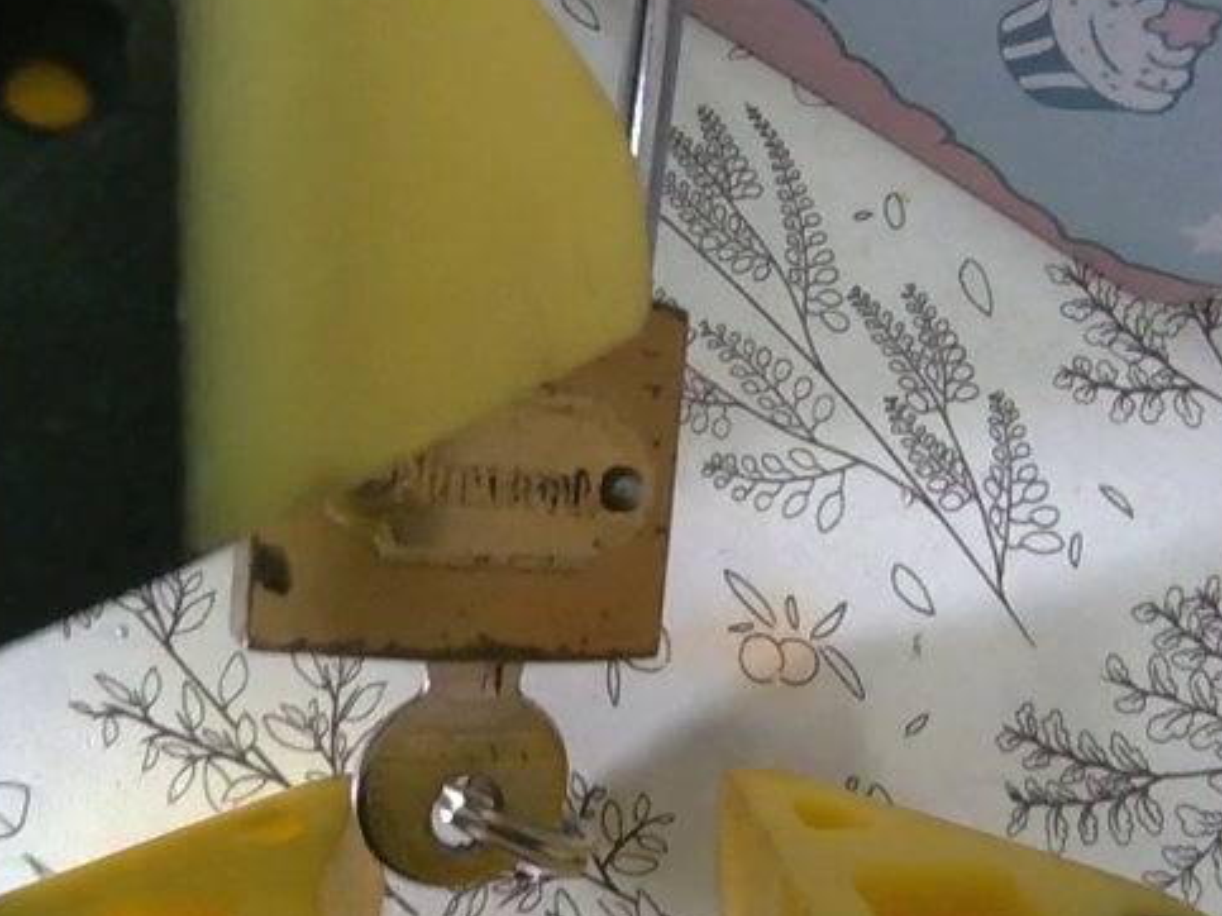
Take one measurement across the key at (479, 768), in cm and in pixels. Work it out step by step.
True span ~ 1.5 cm
Endpoints: (354, 787), (564, 756)
Span in pixels = sqrt((564 - 354)**2 + (787 - 756)**2) = 212 px
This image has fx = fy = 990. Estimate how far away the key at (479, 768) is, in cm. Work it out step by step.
Distance from the camera = focal length * true span / span in pixels = 990 * 1.5 / 212 = 7.0 cm
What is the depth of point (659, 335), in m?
0.070
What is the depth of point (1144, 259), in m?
0.111
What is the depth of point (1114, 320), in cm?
11.7
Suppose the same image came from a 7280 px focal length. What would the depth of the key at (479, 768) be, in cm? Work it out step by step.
Distance from the camera = focal length * true span / span in pixels = 7280 * 1.5 / 212 = 51.5 cm
